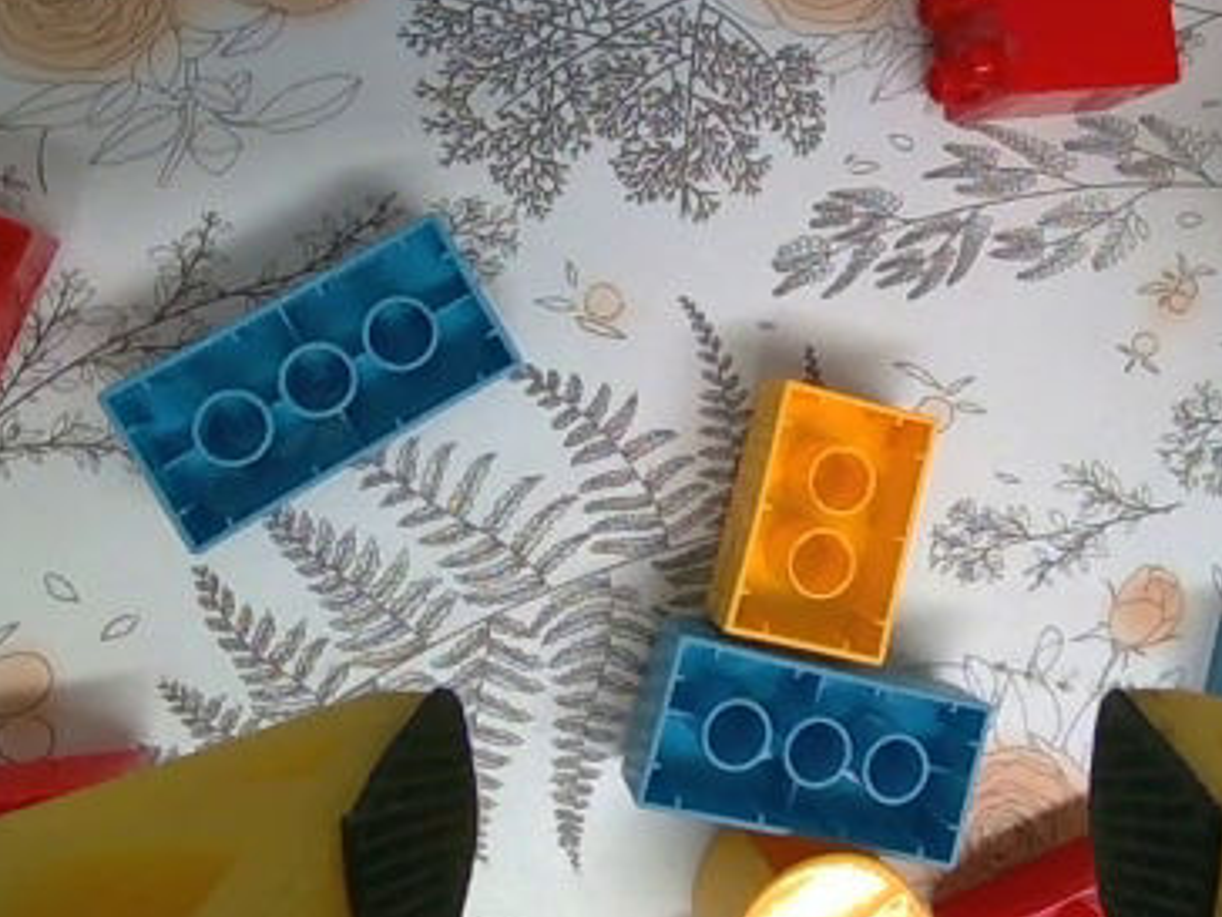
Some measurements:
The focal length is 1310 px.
Input: The orange lego at (830, 471) is not as close as the blue brick at (391, 337) to which side edge of the photo, left or right?
Output: left
Input: Relative to the blue brick at (391, 337), is the camera's pointing error a leftward one?
Output: no
